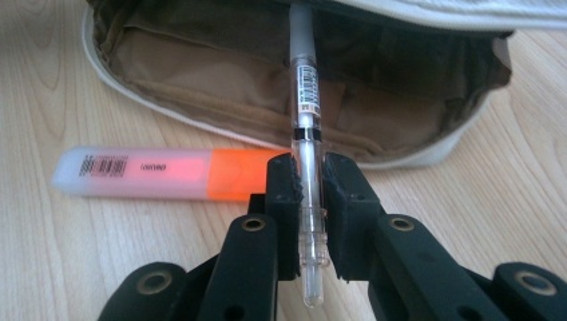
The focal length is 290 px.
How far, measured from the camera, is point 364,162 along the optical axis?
0.437 ft

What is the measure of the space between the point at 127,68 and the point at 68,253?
0.103 meters

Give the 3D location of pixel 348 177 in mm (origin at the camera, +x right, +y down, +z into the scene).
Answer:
(18, 5, 81)

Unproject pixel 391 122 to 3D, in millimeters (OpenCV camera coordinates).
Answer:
(53, -19, 143)

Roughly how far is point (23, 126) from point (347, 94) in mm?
186

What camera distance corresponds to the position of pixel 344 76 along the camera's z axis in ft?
0.488

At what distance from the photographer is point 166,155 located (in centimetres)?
13.8

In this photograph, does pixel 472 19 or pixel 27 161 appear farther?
pixel 27 161

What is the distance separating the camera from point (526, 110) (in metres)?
0.150

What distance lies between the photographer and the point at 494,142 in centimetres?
14.4

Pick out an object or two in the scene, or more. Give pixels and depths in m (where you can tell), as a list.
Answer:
- clear pen (304,100)
- orange highlighter (166,174): 0.133 m

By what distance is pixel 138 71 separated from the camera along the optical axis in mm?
166

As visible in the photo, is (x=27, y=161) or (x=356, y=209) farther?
(x=27, y=161)

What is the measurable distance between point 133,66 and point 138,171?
0.072 meters

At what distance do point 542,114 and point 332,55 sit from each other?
0.112 meters

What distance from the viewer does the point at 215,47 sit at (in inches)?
6.56

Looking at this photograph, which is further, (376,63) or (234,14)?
(234,14)

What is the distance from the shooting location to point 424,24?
84mm
